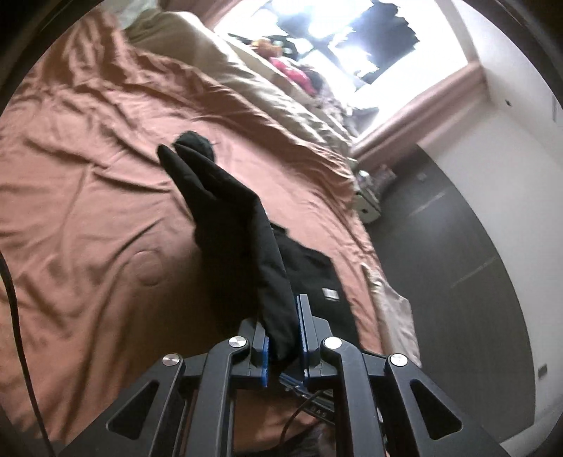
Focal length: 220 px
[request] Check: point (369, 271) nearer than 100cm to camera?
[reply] Yes.
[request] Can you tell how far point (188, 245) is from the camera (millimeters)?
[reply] 318mm.
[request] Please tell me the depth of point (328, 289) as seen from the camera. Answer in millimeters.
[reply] 443mm.
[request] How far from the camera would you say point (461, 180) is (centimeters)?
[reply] 129.4cm.
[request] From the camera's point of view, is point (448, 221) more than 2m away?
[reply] No.
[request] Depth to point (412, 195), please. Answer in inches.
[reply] 63.9in.
